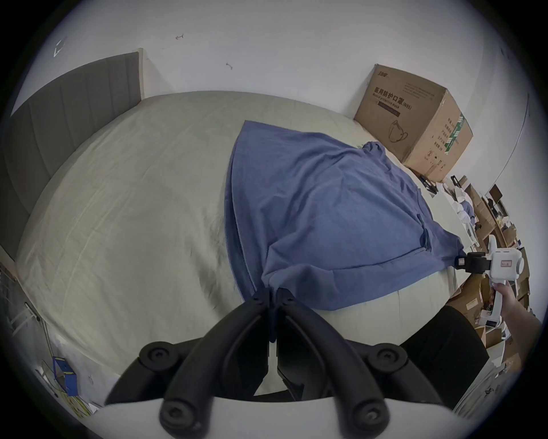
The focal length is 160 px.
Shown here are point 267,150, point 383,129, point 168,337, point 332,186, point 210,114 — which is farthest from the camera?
point 383,129

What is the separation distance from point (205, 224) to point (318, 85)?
1.12m

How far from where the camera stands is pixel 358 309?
0.17 metres

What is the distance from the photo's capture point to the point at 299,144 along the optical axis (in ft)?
1.27

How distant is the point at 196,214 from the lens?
21.0cm

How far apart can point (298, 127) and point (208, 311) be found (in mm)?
562

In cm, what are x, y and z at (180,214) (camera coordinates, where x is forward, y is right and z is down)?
(20.4, -13.2, -0.9)

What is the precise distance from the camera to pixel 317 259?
0.669ft

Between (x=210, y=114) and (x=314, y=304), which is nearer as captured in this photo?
(x=314, y=304)

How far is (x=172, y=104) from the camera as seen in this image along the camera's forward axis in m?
0.52

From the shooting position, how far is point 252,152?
12.75 inches

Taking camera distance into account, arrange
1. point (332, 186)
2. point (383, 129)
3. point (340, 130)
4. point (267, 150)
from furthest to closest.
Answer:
point (383, 129) > point (340, 130) > point (267, 150) > point (332, 186)

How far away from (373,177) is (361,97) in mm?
985

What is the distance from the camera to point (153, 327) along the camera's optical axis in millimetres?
114

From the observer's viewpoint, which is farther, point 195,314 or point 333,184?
point 333,184

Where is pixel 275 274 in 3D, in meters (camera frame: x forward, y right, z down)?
(0.176, 0.001, 0.061)

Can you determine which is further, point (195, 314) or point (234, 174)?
point (234, 174)

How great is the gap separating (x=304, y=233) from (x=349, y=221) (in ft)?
0.30

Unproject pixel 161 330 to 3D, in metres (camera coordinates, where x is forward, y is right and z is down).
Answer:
(0.116, -0.117, 0.115)

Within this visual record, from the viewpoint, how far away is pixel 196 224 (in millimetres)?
200

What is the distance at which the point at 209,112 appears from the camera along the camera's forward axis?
460 millimetres

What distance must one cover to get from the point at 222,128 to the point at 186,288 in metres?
0.40

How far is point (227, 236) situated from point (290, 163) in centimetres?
20.8
